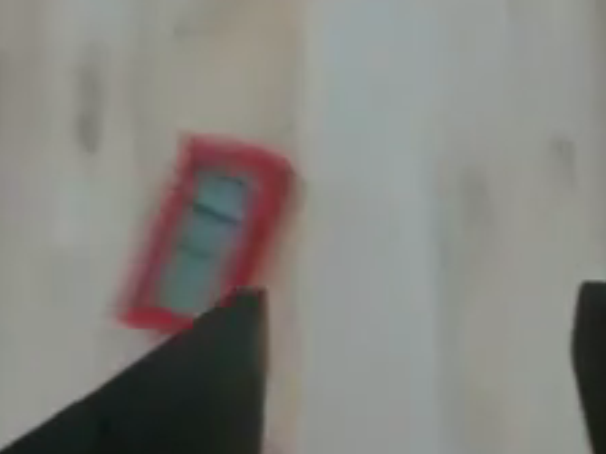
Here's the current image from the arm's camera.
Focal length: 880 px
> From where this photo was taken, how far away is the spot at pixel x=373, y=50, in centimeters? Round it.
29
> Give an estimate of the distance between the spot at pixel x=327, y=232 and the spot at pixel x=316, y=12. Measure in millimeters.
83
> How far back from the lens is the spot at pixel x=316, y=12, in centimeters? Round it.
30
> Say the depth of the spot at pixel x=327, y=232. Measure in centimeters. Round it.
27
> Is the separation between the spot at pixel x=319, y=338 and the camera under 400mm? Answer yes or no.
Yes
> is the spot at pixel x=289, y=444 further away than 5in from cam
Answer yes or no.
Yes
